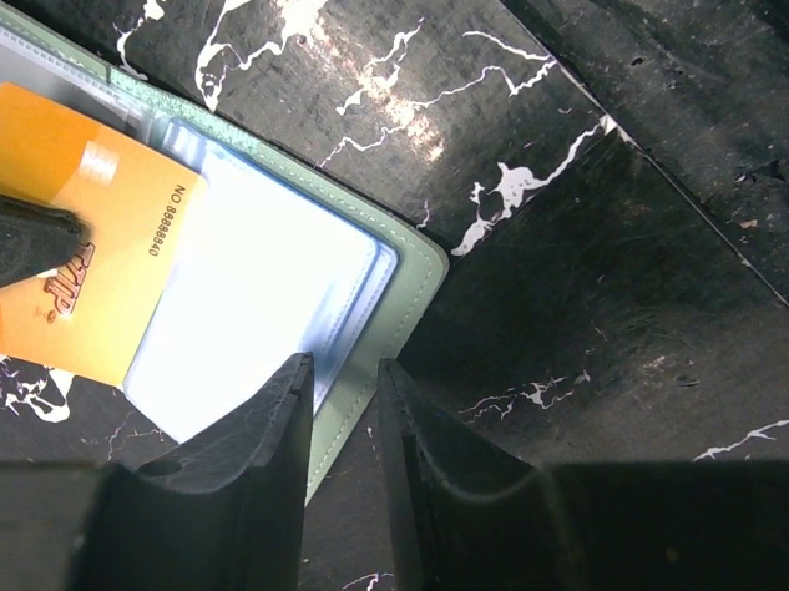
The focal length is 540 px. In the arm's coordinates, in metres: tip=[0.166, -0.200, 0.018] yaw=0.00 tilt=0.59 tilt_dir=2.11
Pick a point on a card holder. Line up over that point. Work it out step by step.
Card holder: pixel (393, 287)
Spot straight below the gripper: (345, 364)
Offset right in the image: about 0.013 m
Offset up in the image: about 0.025 m
Image right, in the arm's axes = (cos(yaw), sin(yaw)) = (cos(0.00), sin(0.00)) = (1.000, 0.000)
Image up, in the arm's axes = (-sin(yaw), cos(yaw)) = (0.000, 1.000)
Move = offset right * image right + offset up * image up = 0.013 * (1.000, 0.000) + 0.025 * (0.000, 1.000) = (0.013, 0.025) m
Goal = tip + move = (0.166, -0.200) + (0.013, 0.025) = (0.179, -0.175) m
Distance to move = sqrt(0.013^2 + 0.025^2) = 0.028 m
Lined up before moving (within 0.02 m)? 0.028 >= 0.02, so no
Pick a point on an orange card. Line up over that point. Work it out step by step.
Orange card: pixel (65, 321)
Spot straight below the gripper: (345, 364)
Offset right in the image: about -0.087 m
Offset up in the image: about 0.006 m
Image right, in the arm's axes = (cos(yaw), sin(yaw)) = (cos(0.00), sin(0.00)) = (1.000, 0.000)
Image up, in the arm's axes = (-sin(yaw), cos(yaw)) = (0.000, 1.000)
Move = offset right * image right + offset up * image up = -0.087 * (1.000, 0.000) + 0.006 * (0.000, 1.000) = (-0.087, 0.006) m
Goal = tip + move = (0.166, -0.200) + (-0.087, 0.006) = (0.079, -0.194) m
Distance to move = sqrt((-0.087)^2 + 0.006^2) = 0.087 m
Lined up before moving (within 0.02 m)? 0.087 >= 0.02, so no
